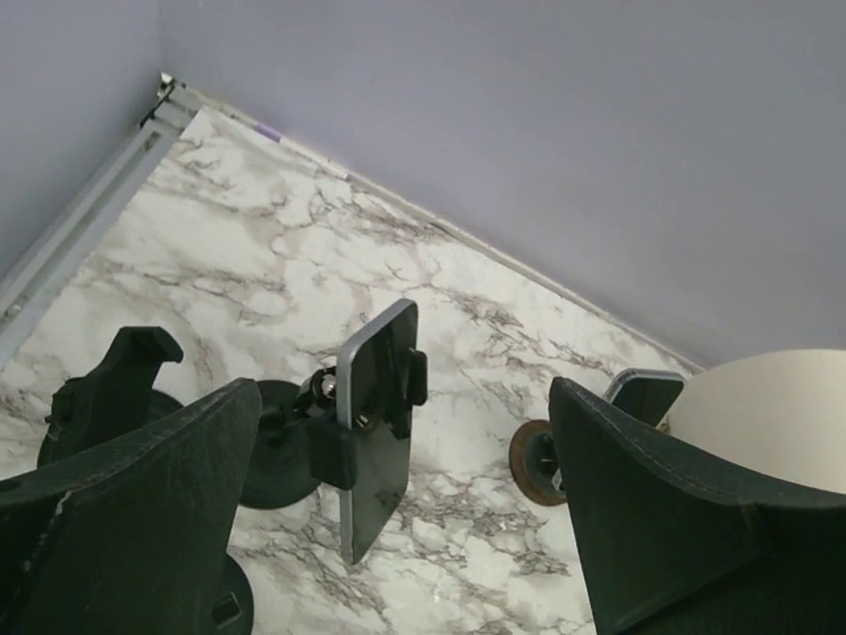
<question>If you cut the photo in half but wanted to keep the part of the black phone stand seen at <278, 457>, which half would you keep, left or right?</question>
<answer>left</answer>
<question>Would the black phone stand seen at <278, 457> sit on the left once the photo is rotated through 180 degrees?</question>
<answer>no</answer>
